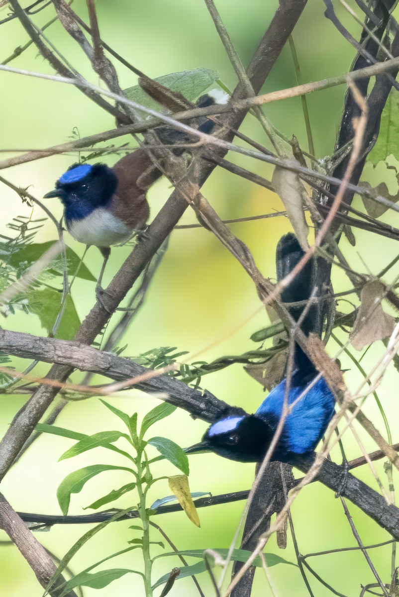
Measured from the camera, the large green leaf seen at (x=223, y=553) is 32 cm away.
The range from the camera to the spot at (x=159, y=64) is 47 cm.
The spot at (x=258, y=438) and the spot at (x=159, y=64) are 23 cm apart.
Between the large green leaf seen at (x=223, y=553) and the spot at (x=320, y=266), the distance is 14 cm.
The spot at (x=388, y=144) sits 41 cm from the camera.
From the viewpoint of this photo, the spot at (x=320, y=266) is 39 cm away.
